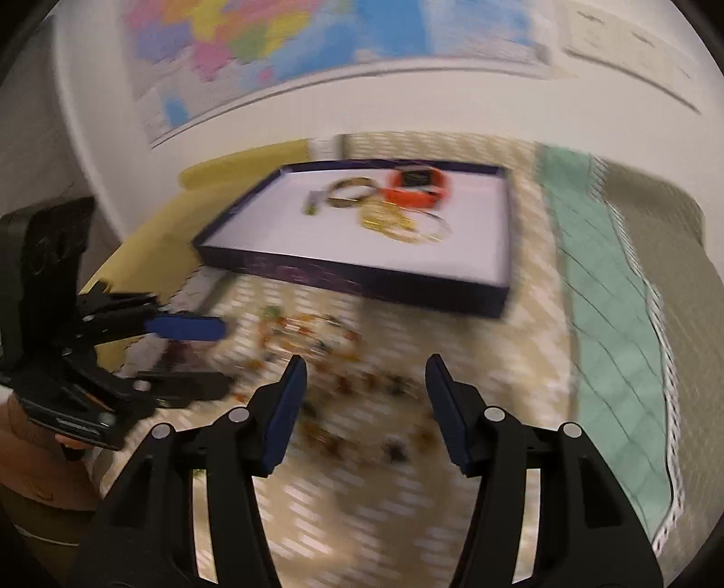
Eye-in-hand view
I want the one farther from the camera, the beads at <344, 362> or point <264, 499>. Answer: The beads at <344, 362>
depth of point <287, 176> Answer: About 365 millimeters
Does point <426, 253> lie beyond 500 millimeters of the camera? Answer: No
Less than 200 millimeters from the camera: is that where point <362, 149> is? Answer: No
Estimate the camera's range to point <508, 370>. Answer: About 138 millimeters
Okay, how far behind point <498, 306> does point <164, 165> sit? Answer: About 440 millimeters
